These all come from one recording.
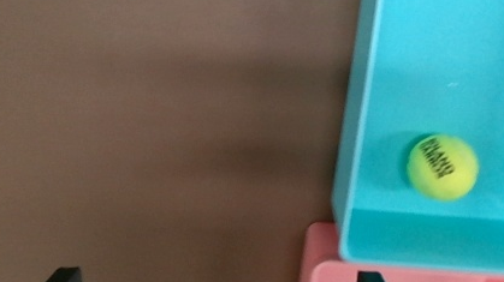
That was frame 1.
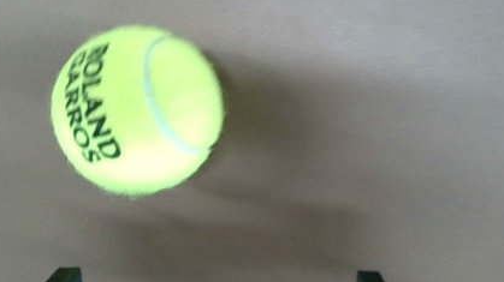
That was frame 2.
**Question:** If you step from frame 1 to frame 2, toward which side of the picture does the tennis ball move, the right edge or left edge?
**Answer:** left edge

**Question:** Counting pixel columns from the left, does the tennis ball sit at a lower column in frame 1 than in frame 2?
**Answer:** no

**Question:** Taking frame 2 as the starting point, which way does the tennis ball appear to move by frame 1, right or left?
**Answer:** right

